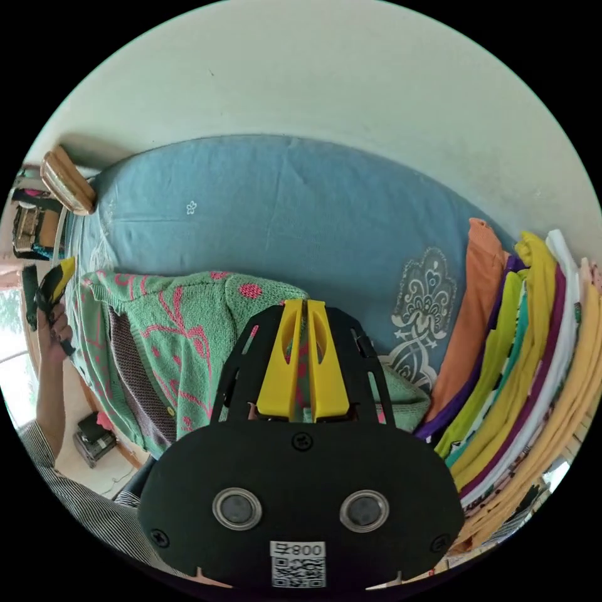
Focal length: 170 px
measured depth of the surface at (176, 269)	25cm
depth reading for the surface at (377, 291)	23cm
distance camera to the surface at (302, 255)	23cm
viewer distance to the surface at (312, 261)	23cm
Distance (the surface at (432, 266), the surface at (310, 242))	19cm
